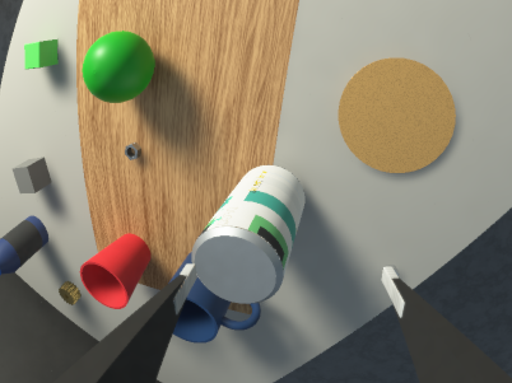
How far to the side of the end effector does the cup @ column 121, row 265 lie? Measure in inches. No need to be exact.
7 in to the left

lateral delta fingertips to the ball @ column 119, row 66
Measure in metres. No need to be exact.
0.14 m to the left

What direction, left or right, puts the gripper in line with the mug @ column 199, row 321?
left

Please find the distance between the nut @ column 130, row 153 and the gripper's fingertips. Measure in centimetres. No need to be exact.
26 cm

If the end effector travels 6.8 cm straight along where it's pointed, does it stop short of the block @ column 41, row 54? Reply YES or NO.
YES

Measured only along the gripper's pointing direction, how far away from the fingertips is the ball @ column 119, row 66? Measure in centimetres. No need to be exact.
11 cm

